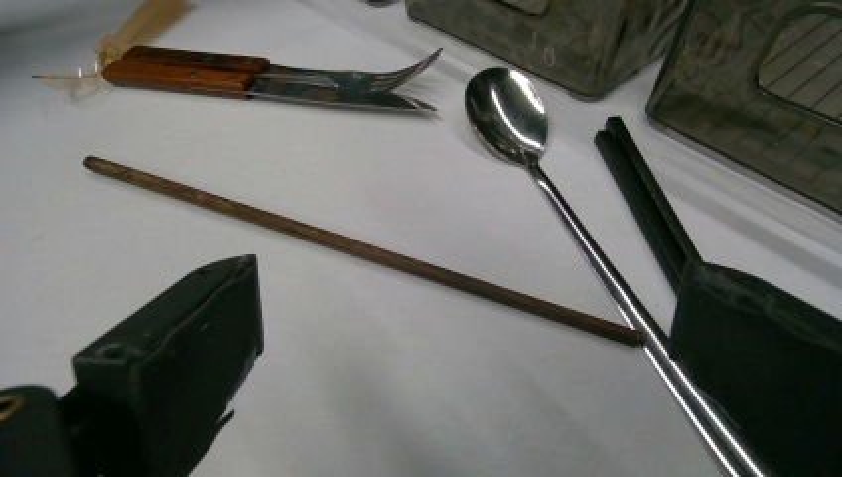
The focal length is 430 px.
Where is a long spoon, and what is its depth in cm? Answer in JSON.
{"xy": [507, 114], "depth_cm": 19.1}
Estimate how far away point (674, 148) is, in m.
0.189
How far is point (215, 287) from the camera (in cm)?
6.9
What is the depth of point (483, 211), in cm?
17.3
